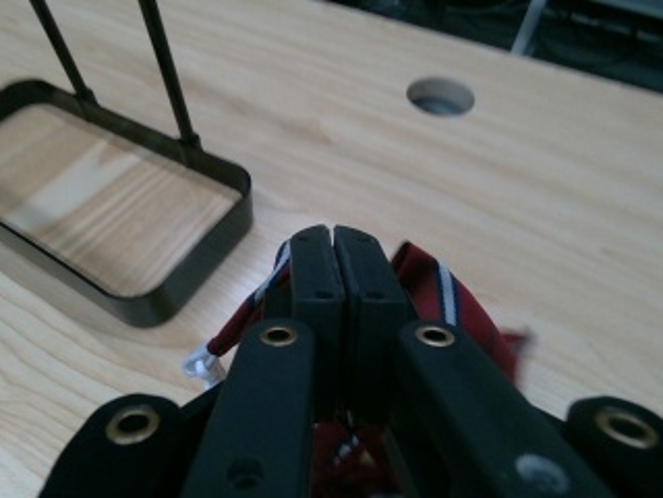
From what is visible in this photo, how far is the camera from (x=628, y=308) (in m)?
0.24

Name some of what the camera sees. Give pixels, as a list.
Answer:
- red striped cloth [434, 289]

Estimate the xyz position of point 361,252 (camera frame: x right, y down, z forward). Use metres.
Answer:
(0.006, 0.001, 0.097)

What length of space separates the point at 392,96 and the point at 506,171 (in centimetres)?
10.1

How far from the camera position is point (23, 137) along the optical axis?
280 millimetres

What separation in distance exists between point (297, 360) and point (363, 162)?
0.24m

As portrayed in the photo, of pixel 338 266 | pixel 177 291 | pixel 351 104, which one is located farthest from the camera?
pixel 351 104

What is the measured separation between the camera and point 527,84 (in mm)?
355

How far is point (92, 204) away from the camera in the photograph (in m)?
0.25

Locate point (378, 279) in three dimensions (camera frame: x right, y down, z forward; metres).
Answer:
(0.009, 0.006, 0.087)

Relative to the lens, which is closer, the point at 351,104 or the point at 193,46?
the point at 351,104

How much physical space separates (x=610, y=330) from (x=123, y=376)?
233 mm

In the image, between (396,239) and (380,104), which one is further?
(380,104)

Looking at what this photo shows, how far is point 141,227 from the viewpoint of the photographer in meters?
0.24

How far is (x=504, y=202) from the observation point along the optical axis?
278 mm

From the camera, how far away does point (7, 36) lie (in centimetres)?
37.4

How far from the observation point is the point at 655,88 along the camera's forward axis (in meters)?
1.56

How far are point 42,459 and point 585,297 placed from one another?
26.5 cm
